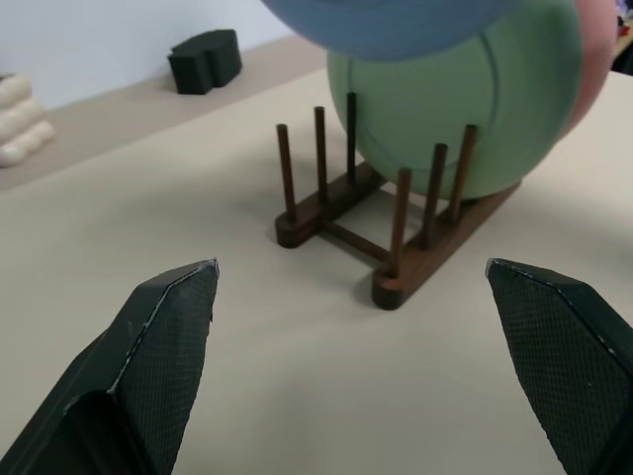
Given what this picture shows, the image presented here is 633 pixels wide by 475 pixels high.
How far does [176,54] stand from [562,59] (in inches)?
19.72

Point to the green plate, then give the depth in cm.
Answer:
[465, 99], 24.7 cm

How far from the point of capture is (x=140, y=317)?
0.067 meters

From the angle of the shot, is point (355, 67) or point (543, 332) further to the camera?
point (355, 67)

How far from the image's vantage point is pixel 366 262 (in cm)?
28.2

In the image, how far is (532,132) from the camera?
0.778 ft

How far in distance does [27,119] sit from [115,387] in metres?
0.517

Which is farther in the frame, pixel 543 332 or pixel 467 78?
pixel 467 78

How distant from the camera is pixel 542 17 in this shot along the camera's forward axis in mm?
201

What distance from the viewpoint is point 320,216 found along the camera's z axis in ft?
1.015

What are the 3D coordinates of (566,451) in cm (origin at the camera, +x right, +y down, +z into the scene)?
(4.6, 3.9, 7.1)

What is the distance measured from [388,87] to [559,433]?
0.252m

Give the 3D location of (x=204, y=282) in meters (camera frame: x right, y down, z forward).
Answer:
(-0.026, 0.010, 0.092)

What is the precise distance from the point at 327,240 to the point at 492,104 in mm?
145

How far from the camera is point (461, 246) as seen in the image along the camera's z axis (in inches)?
11.55

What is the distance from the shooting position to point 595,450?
0.064 meters

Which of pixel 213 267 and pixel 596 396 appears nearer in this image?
pixel 596 396

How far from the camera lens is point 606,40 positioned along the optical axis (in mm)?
249
